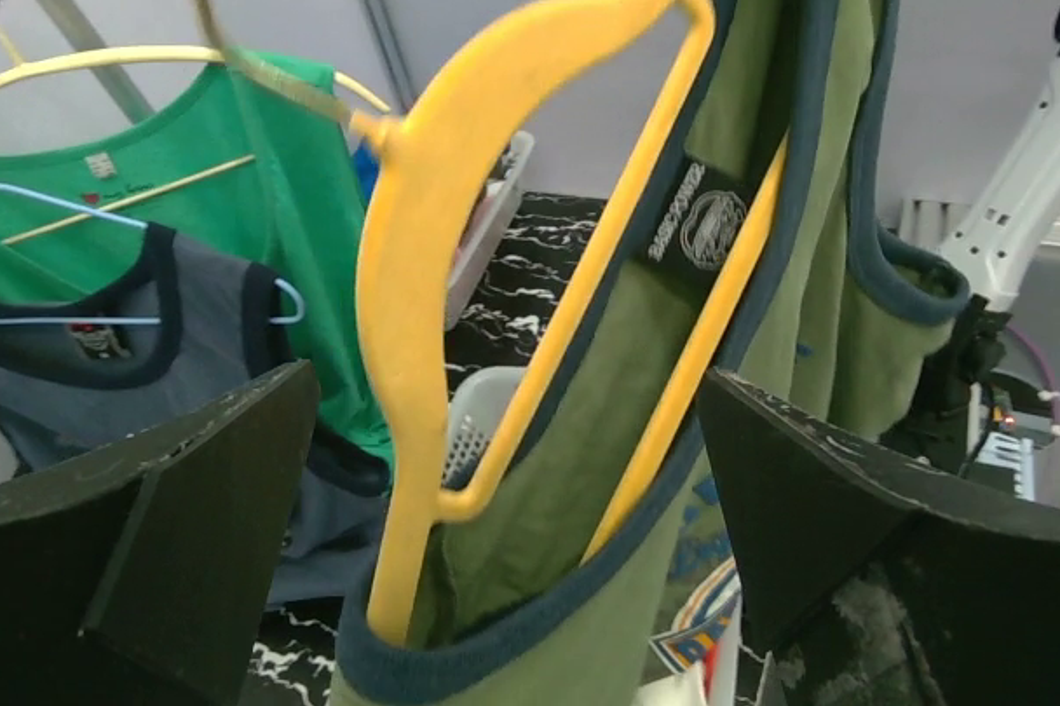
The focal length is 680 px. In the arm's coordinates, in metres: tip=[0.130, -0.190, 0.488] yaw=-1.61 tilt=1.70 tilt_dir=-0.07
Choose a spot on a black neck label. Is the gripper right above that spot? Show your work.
Black neck label: pixel (694, 211)
Where the gripper would land: (572, 577)
Gap right in the picture ~ 0.054 m
Gap up in the picture ~ 0.075 m
Picture right, in the arm's axes = (cos(yaw), sin(yaw)) = (cos(-1.61), sin(-1.61)) = (-0.039, -0.999)
Picture up, in the arm's axes = (-sin(yaw), cos(yaw)) = (0.999, -0.039)
Move = gap right * picture right + gap up * picture up = 0.054 * (-0.039, -0.999) + 0.075 * (0.999, -0.039) = (0.073, -0.057) m
Goal = tip + move = (0.130, -0.190) + (0.073, -0.057) = (0.203, -0.247) m
Length of the move = sqrt(0.073**2 + (-0.057)**2) = 0.093 m
Lined up (within 0.02 m)? 0.093 >= 0.02, so no
